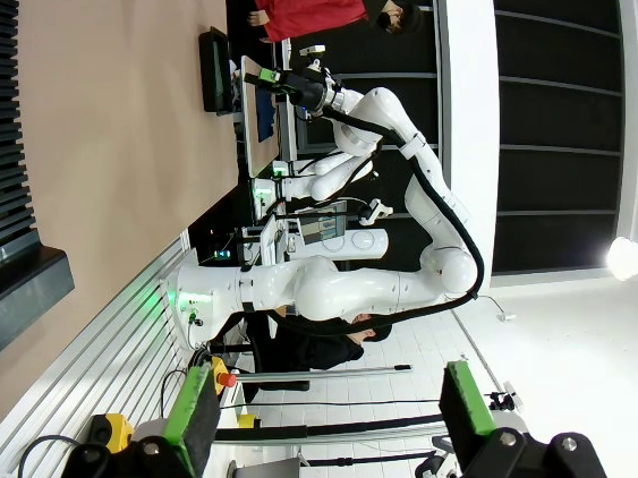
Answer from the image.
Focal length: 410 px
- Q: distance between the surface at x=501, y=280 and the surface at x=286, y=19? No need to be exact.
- approx. 4.5 metres
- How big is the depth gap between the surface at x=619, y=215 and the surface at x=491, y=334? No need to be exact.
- approx. 0.7 metres
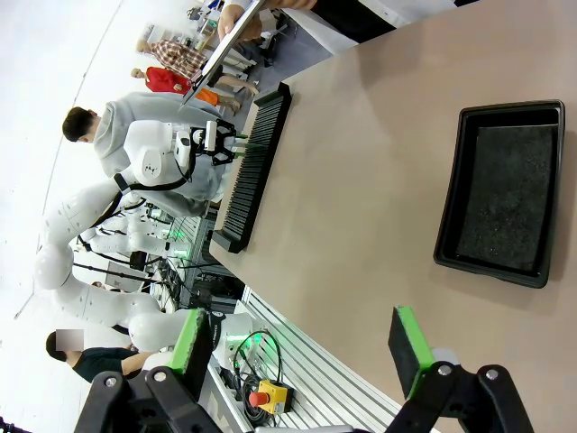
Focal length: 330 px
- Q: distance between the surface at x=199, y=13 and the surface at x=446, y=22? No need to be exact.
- approx. 4.8 metres
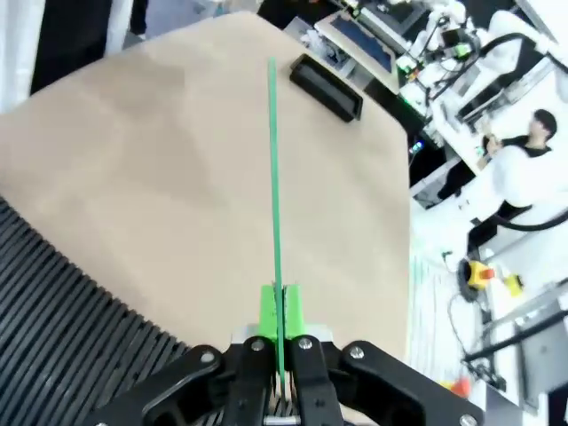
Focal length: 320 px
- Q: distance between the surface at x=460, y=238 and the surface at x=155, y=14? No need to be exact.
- approx. 2.4 metres
